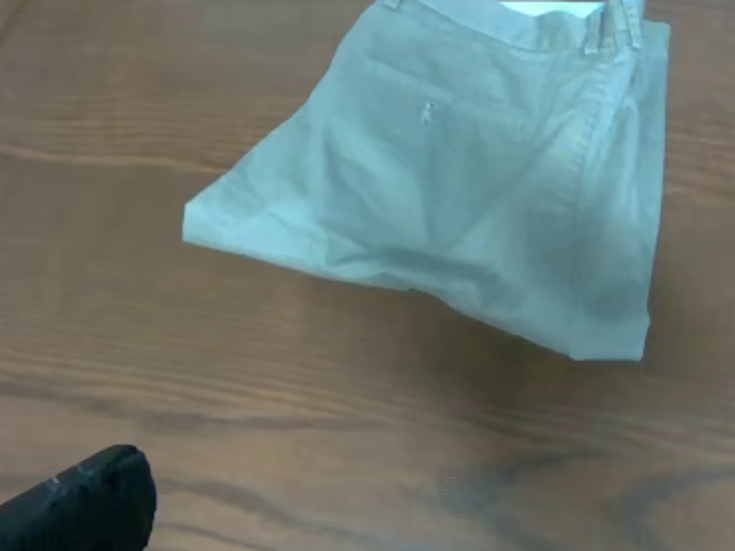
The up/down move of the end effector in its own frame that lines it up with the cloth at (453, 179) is 86 millimetres down.
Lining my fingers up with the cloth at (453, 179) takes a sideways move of 6 millimetres left.
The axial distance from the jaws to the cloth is 360 millimetres.
